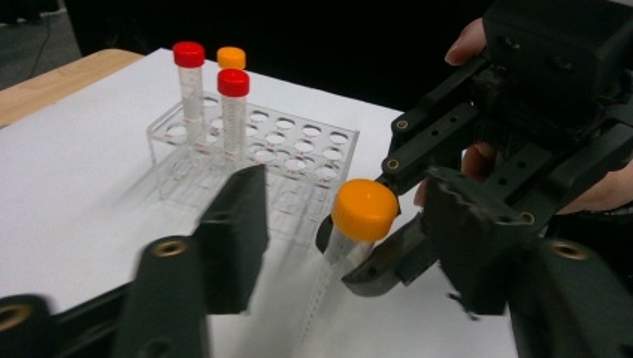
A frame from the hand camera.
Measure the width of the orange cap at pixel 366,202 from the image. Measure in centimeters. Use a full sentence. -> From the image, the width of the orange cap at pixel 366,202 is estimated at 2.0 centimetres.
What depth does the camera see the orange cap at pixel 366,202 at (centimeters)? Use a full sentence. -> The depth of the orange cap at pixel 366,202 is 10.5 centimetres.
